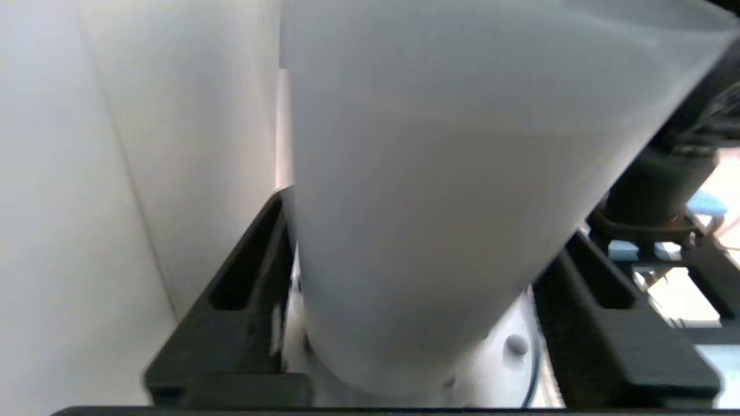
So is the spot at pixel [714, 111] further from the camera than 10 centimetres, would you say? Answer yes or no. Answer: Yes.
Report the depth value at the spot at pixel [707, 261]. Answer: 35.2 centimetres.
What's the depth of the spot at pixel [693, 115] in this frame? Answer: 27.8 centimetres.
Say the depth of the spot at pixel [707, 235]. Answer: 37.6 centimetres.
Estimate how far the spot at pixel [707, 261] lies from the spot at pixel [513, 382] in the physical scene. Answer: 34.6 centimetres.
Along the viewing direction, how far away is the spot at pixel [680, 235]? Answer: 35.9 centimetres.
